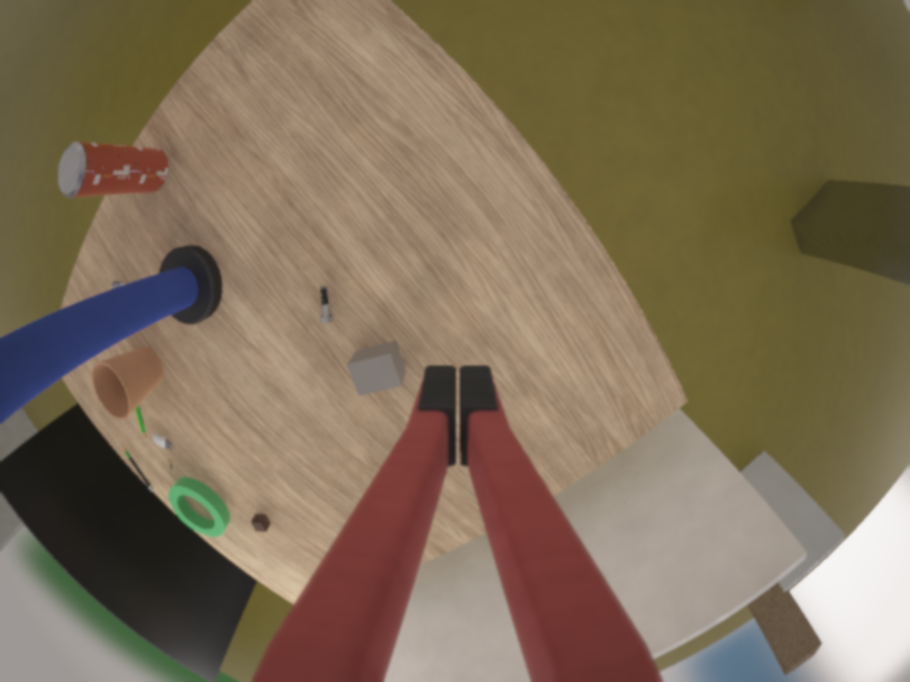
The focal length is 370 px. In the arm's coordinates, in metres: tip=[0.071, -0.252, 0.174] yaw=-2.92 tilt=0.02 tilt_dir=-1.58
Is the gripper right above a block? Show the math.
Block: at (377, 368)
Where the gripper would land: (456, 266)
Error right in the image ≈ -0.074 m
Error up in the image ≈ -0.090 m
Image right, in the arm's axes = (cos(yaw), sin(yaw)) = (cos(-2.92), sin(-2.92)) = (-0.976, -0.220)
Image up, in the arm's axes = (-sin(yaw), cos(yaw)) = (0.220, -0.976)
Move = error right × image right + error up × image up = -0.074 × (-0.976, -0.220) + (-0.090) × (0.220, -0.976) = (0.052, 0.104) m
Target = tip + move = (0.071, -0.252) + (0.052, 0.104) = (0.123, -0.148) m
Distance to move = √(0.052² + 0.104²) = 0.116 m
Lined up (within 0.02 m)? 0.116 ≥ 0.02, so no
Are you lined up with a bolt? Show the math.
Bolt: at (324, 306)
Where the gripper would land: (456, 266)
Error right in the image ≈ -0.130 m
Error up in the image ≈ -0.035 m
Image right, in the arm's axes = (cos(yaw), sin(yaw)) = (cos(-2.92), sin(-2.92)) = (-0.976, -0.220)
Image up, in the arm's axes = (-sin(yaw), cos(yaw)) = (0.220, -0.976)
Move = error right × image right + error up × image up = -0.130 × (-0.976, -0.220) + (-0.035) × (0.220, -0.976) = (0.119, 0.063) m
Target = tip + move = (0.071, -0.252) + (0.119, 0.063) = (0.190, -0.189) m
Distance to move = √(0.119² + 0.063²) = 0.135 m
Lined up (within 0.02 m)? 0.135 ≥ 0.02, so no
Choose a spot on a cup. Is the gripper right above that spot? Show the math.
Cup: at (134, 378)
Where the gripper would land: (456, 266)
Error right in the image ≈ -0.382 m
Error up in the image ≈ -0.100 m
Image right, in the arm's axes = (cos(yaw), sin(yaw)) = (cos(-2.92), sin(-2.92)) = (-0.976, -0.220)
Image up, in the arm's axes = (-sin(yaw), cos(yaw)) = (0.220, -0.976)
Move = error right × image right + error up × image up = -0.382 × (-0.976, -0.220) + (-0.100) × (0.220, -0.976) = (0.351, 0.182) m
Target = tip + move = (0.071, -0.252) + (0.351, 0.182) = (0.422, -0.070) m
Distance to move = √(0.351² + 0.182²) = 0.395 m
Lined up (within 0.02 m)? 0.395 ≥ 0.02, so no
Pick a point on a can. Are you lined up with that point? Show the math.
Can: at (111, 169)
Where the gripper would land: (456, 266)
Error right in the image ≈ -0.326 m
Error up in the image ≈ 0.131 m
Image right, in the arm's axes = (cos(yaw), sin(yaw)) = (cos(-2.92), sin(-2.92)) = (-0.976, -0.220)
Image up, in the arm's axes = (-sin(yaw), cos(yaw)) = (0.220, -0.976)
Move = error right × image right + error up × image up = -0.326 × (-0.976, -0.220) + 0.131 × (0.220, -0.976) = (0.347, -0.056) m
Target = tip + move = (0.071, -0.252) + (0.347, -0.056) = (0.418, -0.308) m
Distance to move = √(0.347² + (-0.056)²) = 0.351 m
Lined up (within 0.02 m)? 0.351 ≥ 0.02, so no
